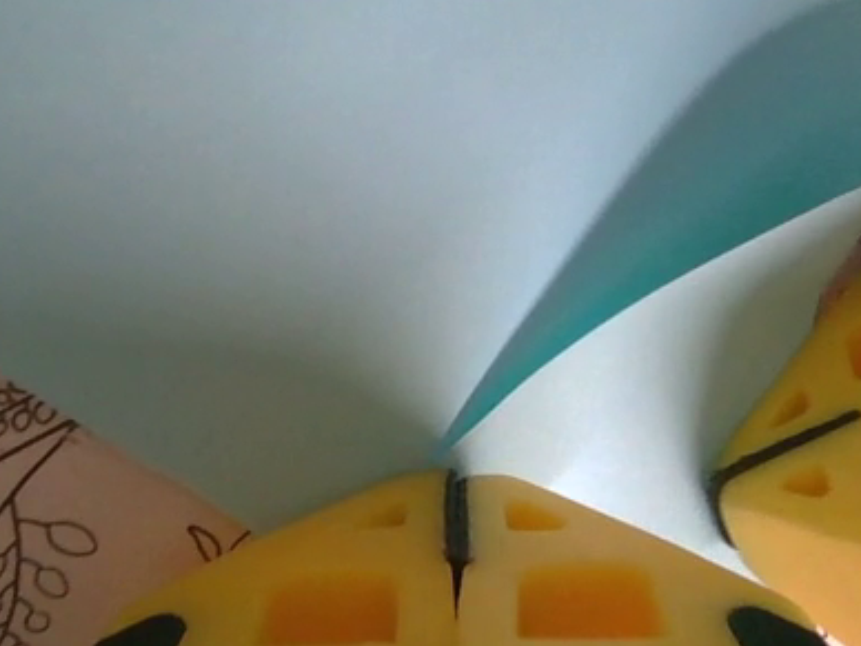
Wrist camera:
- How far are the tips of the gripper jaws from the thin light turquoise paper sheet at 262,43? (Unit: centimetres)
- Approx. 5.4 centimetres.
